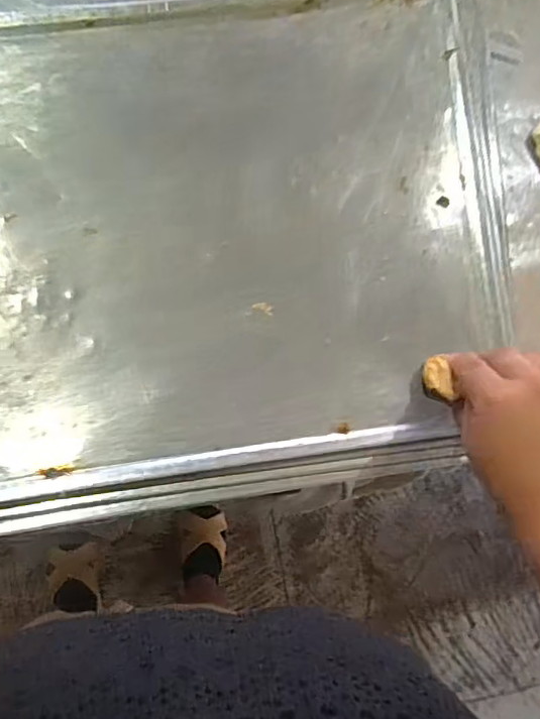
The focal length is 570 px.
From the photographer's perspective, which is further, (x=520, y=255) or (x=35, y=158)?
(x=520, y=255)

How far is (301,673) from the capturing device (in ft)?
0.63

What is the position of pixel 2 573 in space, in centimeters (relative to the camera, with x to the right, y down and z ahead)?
(-57.1, 45.8, 107.6)

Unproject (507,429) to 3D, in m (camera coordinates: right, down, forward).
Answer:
(0.138, 0.047, 0.372)

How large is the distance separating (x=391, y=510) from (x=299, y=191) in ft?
3.41

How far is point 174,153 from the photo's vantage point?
44.0 centimetres

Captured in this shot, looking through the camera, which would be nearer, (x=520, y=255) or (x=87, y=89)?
(x=87, y=89)

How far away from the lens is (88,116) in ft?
1.41

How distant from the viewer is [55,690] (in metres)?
0.17

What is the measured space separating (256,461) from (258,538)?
0.92 meters

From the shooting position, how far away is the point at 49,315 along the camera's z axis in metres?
0.40

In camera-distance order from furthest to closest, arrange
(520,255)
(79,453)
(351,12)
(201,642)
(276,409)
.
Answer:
(520,255)
(351,12)
(276,409)
(79,453)
(201,642)

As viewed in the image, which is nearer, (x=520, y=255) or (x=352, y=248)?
(x=352, y=248)

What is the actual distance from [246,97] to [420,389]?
0.803 feet

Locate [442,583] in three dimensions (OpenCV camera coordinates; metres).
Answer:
(0.401, 0.539, 1.359)

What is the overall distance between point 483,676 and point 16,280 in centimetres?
143.3

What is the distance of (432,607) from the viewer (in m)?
1.35

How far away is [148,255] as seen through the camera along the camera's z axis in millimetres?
424

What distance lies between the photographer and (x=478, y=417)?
38.6 centimetres

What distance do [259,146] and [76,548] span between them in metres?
0.93

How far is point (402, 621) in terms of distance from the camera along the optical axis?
1.32 meters

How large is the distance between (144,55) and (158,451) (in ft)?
0.92

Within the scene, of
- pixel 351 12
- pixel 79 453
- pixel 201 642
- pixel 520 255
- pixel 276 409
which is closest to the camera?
pixel 201 642
